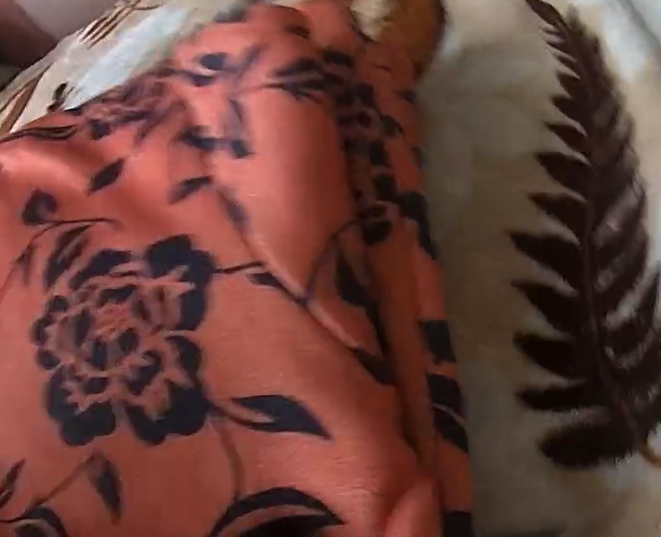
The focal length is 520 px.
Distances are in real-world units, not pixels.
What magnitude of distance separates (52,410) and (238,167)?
0.09 meters

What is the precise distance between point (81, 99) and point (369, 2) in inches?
8.77

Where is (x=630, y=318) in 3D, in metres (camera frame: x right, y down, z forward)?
(0.086, 0.008, 0.131)

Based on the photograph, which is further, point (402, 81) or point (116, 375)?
point (402, 81)

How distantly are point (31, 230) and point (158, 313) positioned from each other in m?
0.09

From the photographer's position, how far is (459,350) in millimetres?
151

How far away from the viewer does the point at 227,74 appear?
0.547 ft

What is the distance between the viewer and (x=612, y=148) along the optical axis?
0.532 feet

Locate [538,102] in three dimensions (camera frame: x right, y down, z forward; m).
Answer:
(0.082, -0.070, 0.187)

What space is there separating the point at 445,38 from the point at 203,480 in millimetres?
216

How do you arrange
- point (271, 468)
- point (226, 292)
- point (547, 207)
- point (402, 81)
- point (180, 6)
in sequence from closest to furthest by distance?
point (271, 468)
point (226, 292)
point (547, 207)
point (402, 81)
point (180, 6)

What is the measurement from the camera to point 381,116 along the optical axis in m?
0.16

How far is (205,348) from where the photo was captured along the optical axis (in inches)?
4.80

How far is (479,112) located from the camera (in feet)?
0.64

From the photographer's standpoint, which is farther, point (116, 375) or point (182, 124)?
point (182, 124)

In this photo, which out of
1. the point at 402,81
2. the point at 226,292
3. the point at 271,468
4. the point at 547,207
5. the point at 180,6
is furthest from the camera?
the point at 180,6

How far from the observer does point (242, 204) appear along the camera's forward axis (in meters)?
0.14

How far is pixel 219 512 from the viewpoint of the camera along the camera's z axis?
0.10m

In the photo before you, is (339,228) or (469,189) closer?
(339,228)

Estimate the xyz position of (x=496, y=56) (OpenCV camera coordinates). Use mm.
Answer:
(74, -98, 209)

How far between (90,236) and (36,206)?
0.05 m

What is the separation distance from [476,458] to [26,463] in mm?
133

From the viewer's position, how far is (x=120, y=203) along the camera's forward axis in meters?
0.17
